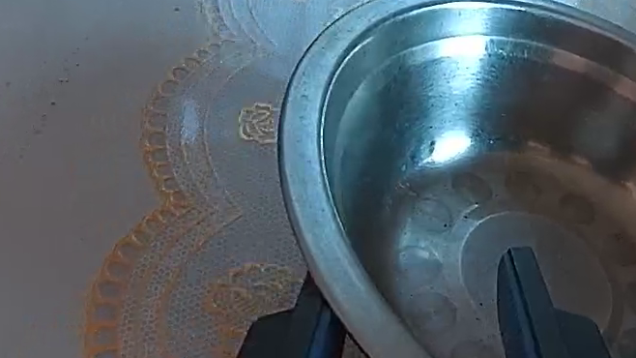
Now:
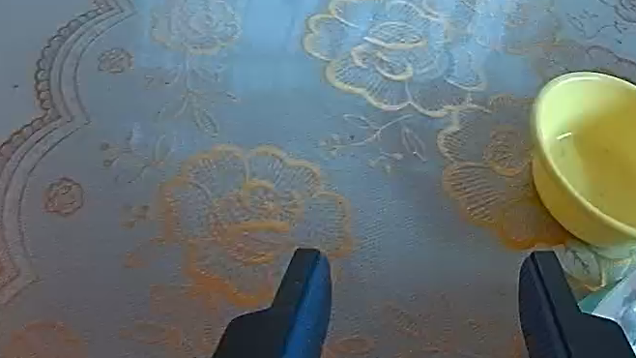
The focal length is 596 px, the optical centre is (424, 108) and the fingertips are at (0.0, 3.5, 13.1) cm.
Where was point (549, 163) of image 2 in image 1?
out of view
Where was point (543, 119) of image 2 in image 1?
out of view
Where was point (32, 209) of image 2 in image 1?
[221, 138]
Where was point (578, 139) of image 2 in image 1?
out of view
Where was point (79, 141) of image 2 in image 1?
[267, 67]
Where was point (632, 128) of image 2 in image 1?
out of view
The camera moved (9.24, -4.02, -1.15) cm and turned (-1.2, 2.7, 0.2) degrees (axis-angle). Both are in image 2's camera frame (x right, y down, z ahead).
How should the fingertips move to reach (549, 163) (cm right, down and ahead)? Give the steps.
Match in image 1: out of view, so can't triangulate
Estimated depth ~ 28.7 cm
Right of the camera = (x - centre x) * depth / focal length = (549 - 424) * 28.7 / 596 = 6.0 cm
Down from the camera = (y - centre y) * depth / focal length = (163 - 108) * 28.7 / 596 = 2.6 cm
Offset = (right, down, depth) - fingertips = (6.0, 2.6, 28.7) - (0.0, 3.5, 13.1) = (6.0, -0.9, 15.6) cm
Between the fingers? no
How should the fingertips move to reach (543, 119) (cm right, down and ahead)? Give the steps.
Match in image 1: out of view, so can't triangulate
Estimated depth ~ 32.2 cm
Right of the camera = (x - centre x) * depth / focal length = (543 - 424) * 32.2 / 596 = 6.4 cm
Down from the camera = (y - centre y) * depth / focal length = (119 - 108) * 32.2 / 596 = 0.6 cm
Offset = (right, down, depth) - fingertips = (6.4, 0.6, 32.2) - (0.0, 3.5, 13.1) = (6.4, -2.9, 19.1) cm
Between the fingers? no
